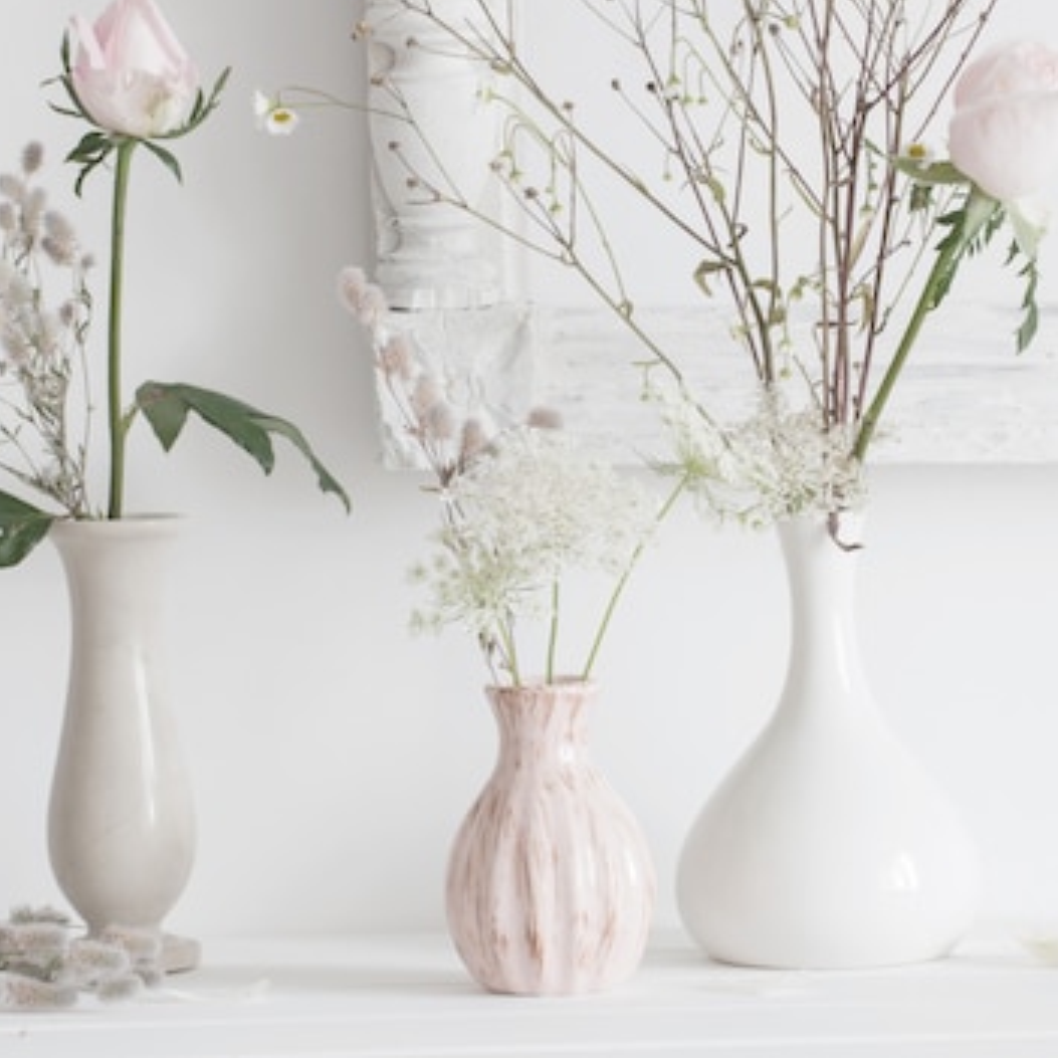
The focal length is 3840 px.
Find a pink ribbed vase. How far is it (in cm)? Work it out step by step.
Location: (550, 857)
Edge pixels: (541, 685), (556, 993)
Apparent size = √((556 − 541)² + (993 − 685)²) = 308 px
True size ≈ 11.4 cm
Distance from the camera = focal length × true size ÷ apparent size = 3840 × 11.4 ÷ 308 = 142.1 cm
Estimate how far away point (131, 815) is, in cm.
149.8
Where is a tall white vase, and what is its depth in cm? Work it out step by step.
Location: (119, 736)
Edge pixels: (119, 519), (167, 966)
Apparent size = √((167 − 119)² + (966 − 519)²) = 450 px
True size ≈ 17.6 cm
Distance from the camera = focal length × true size ÷ apparent size = 3840 × 17.6 ÷ 450 = 150.2 cm
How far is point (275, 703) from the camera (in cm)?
162.0
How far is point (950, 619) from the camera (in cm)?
162.0
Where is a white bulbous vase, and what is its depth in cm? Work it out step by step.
Location: (827, 812)
Edge pixels: (821, 516), (833, 969)
Apparent size = √((833 − 821)² + (969 − 516)²) = 453 px
True size ≈ 17.3 cm
Distance from the camera = focal length × true size ÷ apparent size = 3840 × 17.3 ÷ 453 = 146.6 cm
